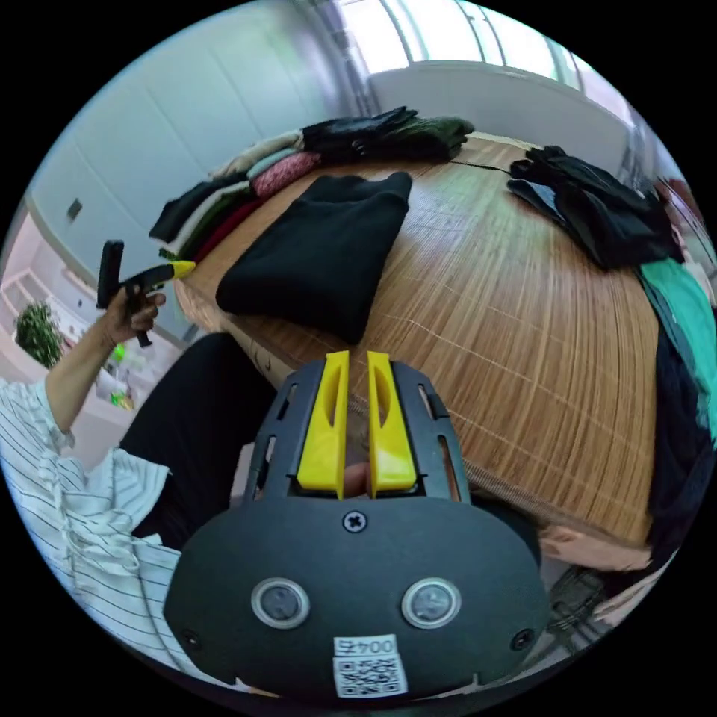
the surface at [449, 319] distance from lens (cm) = 25.5
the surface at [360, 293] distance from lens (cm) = 24.9
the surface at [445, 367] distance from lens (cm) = 23.1
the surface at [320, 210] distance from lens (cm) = 34.2
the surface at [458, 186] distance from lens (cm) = 40.2
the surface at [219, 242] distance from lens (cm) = 66.0
